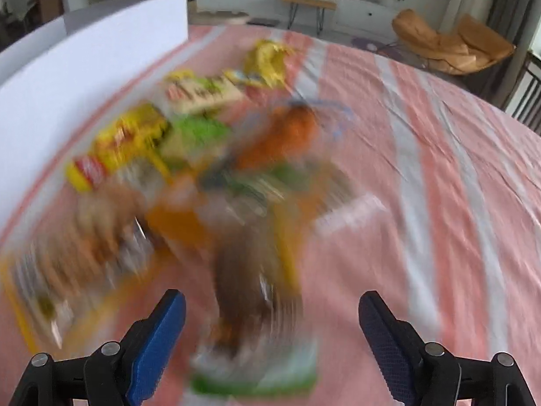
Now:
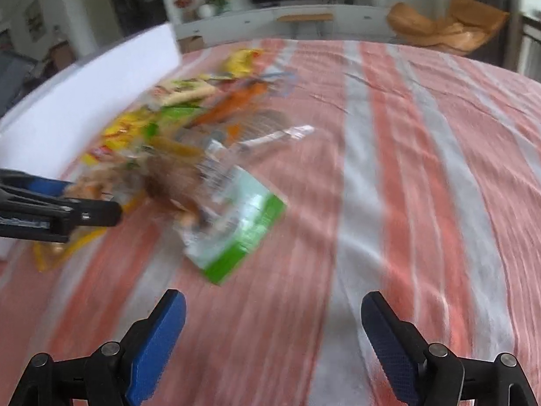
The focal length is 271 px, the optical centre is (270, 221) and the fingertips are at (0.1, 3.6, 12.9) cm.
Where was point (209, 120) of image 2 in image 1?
[258, 162]
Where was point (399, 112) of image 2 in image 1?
[447, 184]
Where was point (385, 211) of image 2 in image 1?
[440, 321]
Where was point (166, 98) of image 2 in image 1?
[187, 105]
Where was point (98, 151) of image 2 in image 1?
[87, 164]
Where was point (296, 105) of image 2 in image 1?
[348, 151]
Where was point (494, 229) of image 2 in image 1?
[510, 335]
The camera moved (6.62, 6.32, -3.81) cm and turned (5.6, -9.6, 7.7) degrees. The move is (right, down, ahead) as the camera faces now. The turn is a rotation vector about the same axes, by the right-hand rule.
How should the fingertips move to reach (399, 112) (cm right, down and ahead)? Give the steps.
Match in image 1: (447, 184)
Lens distortion: too large to triangulate
Estimated depth ≈ 21.7 cm
Right of the camera ≈ 12.0 cm
Down from the camera ≈ -10.1 cm
From the fingertips = (right, down, depth) - fingertips = (12.0, -10.1, 21.7) - (0.1, 3.6, 12.9) = (11.9, -13.7, 8.8) cm
Between the fingers? no
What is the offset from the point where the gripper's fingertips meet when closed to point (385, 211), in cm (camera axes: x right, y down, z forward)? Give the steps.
Match in image 1: (440, 321)
Lens distortion: too large to triangulate
Estimated depth ≈ 14.7 cm
Right of the camera ≈ 6.6 cm
Down from the camera ≈ -0.6 cm
From the fingertips = (right, down, depth) - fingertips = (6.6, -0.6, 14.7) - (0.1, 3.6, 12.9) = (6.5, -4.2, 1.8) cm
Between the fingers? no
